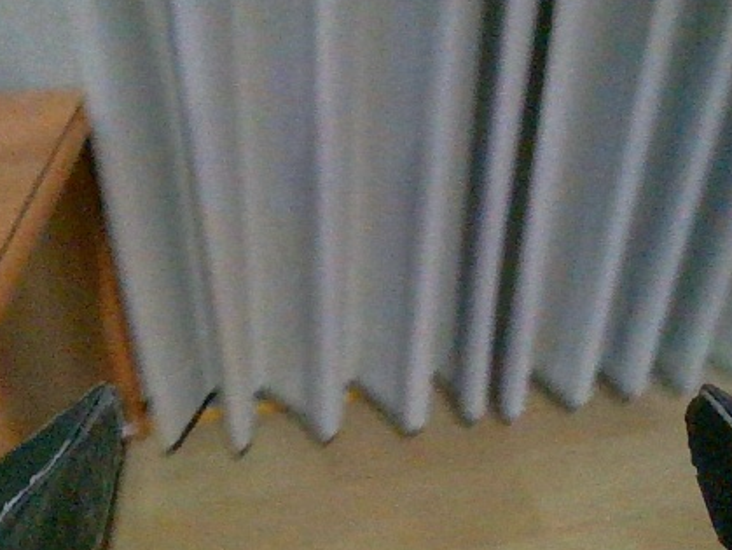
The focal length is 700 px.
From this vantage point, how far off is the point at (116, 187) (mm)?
719 mm

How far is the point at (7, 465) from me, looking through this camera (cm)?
8.0 cm

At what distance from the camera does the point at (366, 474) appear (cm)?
95.7 cm

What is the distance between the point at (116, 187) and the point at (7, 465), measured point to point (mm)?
685 mm

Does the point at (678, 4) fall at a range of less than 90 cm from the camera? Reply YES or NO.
YES

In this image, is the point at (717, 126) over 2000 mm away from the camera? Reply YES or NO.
NO

